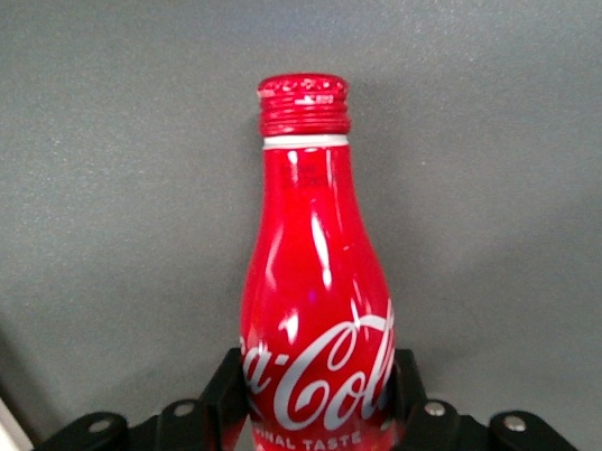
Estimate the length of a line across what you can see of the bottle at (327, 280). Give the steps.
Physical size ~ 4.2 cm
Edges: (246, 282), (385, 280)
Apparent size = sqrt((385 - 246)**2 + (282 - 280)**2) = 139 px
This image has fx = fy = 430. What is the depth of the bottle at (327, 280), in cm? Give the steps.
Depth = focal length * physical size / apparent size = 430 * 4.2 / 139 = 13.0 cm
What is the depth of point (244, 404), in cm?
14.1
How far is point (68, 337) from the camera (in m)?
0.17
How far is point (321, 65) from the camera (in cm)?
15.4
